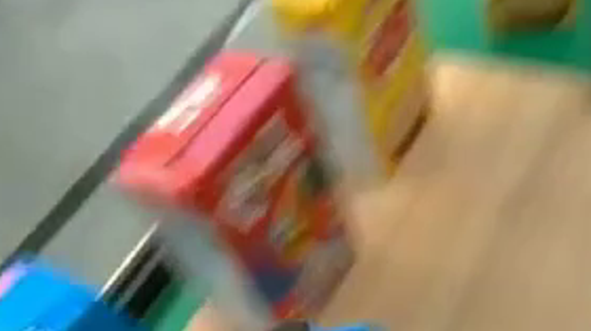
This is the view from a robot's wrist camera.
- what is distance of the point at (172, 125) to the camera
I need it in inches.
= 10.7
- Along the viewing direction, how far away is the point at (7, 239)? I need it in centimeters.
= 190.9
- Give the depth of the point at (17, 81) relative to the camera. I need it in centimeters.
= 245.2
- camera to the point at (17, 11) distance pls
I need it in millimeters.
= 2783
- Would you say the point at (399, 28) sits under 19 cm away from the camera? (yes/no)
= No
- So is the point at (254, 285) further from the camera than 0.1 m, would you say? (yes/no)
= Yes
